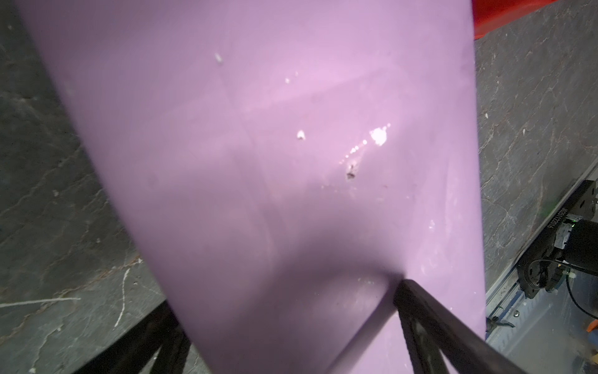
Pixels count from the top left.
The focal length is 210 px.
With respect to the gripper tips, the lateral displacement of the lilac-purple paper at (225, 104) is 1.5 centimetres to the left.
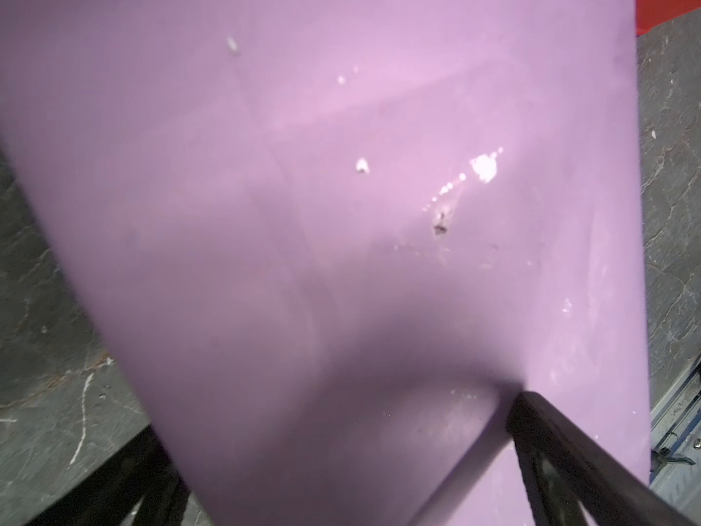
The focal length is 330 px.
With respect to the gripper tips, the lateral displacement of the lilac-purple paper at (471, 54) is 1.9 centimetres to the right.
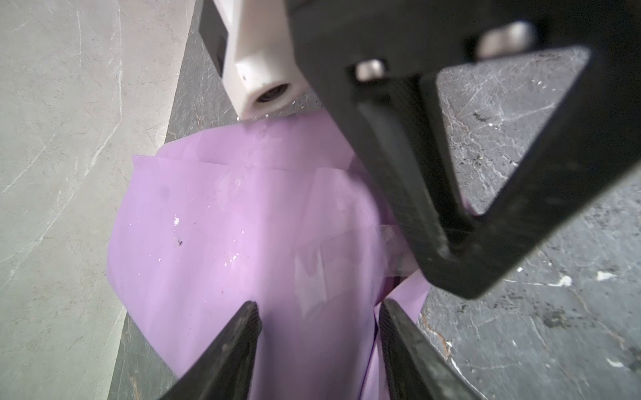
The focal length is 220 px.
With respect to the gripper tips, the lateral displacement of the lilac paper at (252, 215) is 3.2 centimetres to the left.
